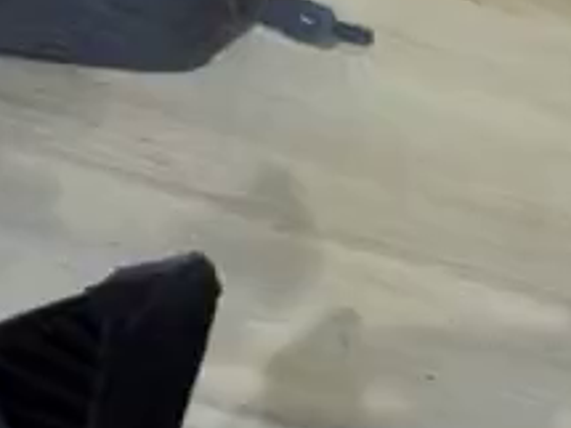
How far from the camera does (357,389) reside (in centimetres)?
46.0

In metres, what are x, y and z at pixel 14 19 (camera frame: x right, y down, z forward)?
(-0.114, -0.083, 0.438)

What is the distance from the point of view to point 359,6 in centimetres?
48.3

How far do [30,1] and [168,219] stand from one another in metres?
0.12

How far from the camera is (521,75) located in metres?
0.48

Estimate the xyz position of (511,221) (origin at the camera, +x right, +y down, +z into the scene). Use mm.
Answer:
(111, 4, 470)

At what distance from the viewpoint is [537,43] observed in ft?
1.58

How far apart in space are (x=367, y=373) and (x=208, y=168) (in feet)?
0.41

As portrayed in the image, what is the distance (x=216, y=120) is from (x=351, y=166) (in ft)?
0.22

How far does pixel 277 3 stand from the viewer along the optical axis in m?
0.47

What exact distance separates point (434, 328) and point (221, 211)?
11.6cm

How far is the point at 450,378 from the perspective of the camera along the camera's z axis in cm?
46.0

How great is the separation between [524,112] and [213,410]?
0.21m

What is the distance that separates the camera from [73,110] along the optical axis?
0.48 m

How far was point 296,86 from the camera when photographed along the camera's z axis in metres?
0.48

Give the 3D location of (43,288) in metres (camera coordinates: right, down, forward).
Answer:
(-0.109, 0.034, 0.467)

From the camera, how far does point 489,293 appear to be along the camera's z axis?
0.47 meters

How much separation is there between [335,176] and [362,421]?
0.385ft
